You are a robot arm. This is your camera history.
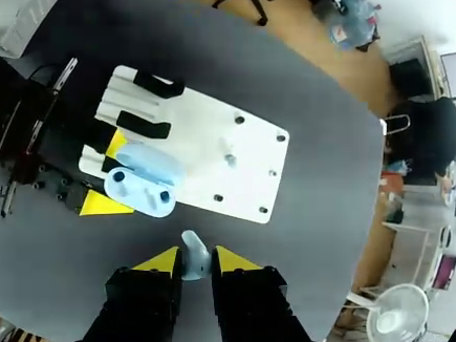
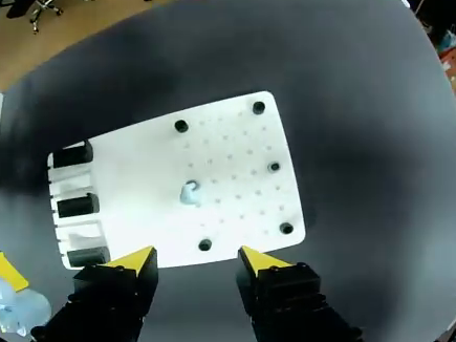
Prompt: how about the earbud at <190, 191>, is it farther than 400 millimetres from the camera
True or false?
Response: false

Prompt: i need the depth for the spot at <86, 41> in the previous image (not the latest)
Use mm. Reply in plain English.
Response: Depth: 245 millimetres.

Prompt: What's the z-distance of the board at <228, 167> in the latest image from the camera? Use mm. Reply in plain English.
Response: About 218 millimetres.

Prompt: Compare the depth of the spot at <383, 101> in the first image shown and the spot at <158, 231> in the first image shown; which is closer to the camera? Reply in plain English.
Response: Should be the spot at <158, 231> in the first image shown.

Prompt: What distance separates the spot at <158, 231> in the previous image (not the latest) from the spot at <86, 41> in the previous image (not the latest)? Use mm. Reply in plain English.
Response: 311 millimetres or so.

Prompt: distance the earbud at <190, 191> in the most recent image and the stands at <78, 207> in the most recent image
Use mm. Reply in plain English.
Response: Close to 126 millimetres.

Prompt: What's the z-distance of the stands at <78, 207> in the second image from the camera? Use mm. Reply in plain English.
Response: 197 millimetres.

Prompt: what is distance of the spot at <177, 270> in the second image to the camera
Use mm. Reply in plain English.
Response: The camera is 215 millimetres from the spot at <177, 270> in the second image.

